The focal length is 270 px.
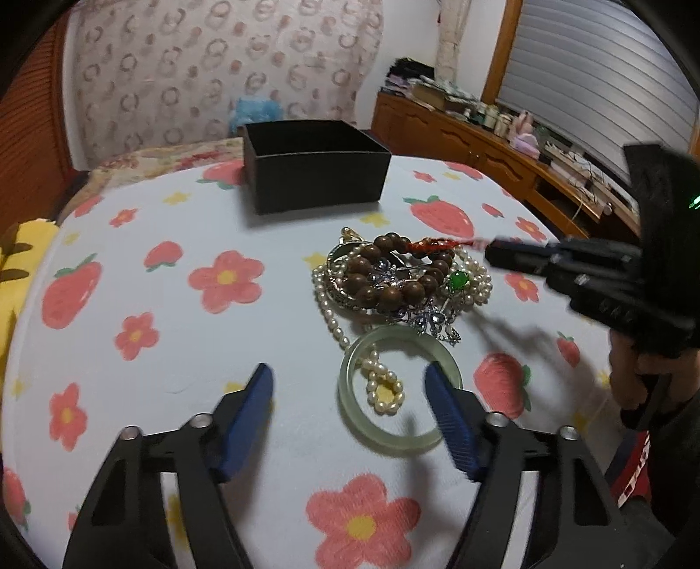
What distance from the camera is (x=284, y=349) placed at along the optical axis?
147mm

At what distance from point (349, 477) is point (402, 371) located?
0.068m

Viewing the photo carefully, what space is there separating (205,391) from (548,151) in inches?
73.20

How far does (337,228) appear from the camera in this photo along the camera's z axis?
227mm

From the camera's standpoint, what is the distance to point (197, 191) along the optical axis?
0.241 meters

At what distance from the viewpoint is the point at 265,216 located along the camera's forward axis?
22.4cm

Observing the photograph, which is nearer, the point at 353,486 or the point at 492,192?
the point at 353,486

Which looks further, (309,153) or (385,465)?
(309,153)

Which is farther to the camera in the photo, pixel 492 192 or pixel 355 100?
pixel 355 100

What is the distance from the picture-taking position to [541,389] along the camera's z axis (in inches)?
6.02

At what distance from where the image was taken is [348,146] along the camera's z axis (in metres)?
0.291

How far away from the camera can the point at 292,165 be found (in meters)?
0.199

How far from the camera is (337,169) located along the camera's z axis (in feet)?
0.718

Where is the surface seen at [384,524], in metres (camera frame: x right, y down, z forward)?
(0.016, 0.106, 0.093)

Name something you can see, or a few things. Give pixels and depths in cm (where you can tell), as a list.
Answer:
- open black box (320,184): 22.4 cm
- pearl necklace (385,389)
- pale jade bangle (394,442)
- white cloth (175,306): 15.1 cm
- brown wooden bead bracelet (387,300)
- green stone (458,280): 18.2 cm

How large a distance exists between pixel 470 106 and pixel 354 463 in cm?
198.0

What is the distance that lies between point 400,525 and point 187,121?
2.203 m

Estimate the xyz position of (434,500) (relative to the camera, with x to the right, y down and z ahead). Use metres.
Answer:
(0.043, 0.102, 0.102)
